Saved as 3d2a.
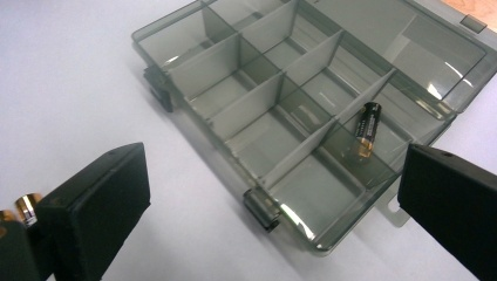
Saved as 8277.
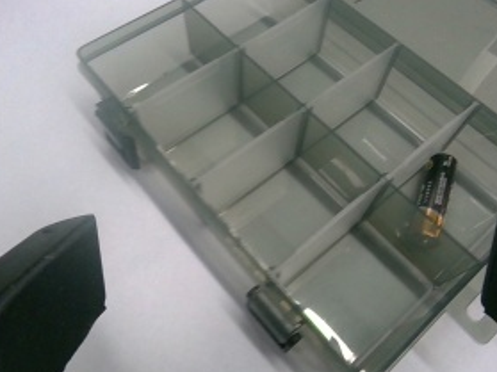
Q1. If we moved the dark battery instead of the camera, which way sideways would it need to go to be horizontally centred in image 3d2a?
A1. left

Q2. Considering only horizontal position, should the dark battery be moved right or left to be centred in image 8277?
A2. left

